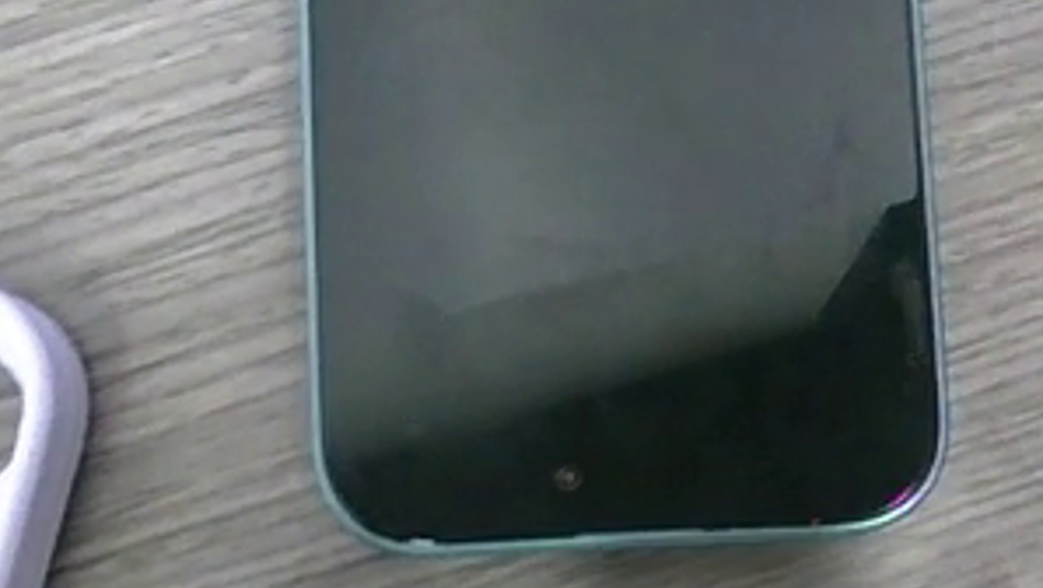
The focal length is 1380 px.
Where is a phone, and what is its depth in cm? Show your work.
Location: (621, 211)
Edges: (305, 103), (920, 84)
Span in the image = √((920 - 305)² + (103 - 84)²) = 615 px
True span ≈ 7.1 cm
Distance from the camera = focal length × true span / span in the image = 1380 × 7.1 / 615 = 15.9 cm
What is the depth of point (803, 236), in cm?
15.6
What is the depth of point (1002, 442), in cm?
16.4
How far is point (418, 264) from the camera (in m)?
0.154
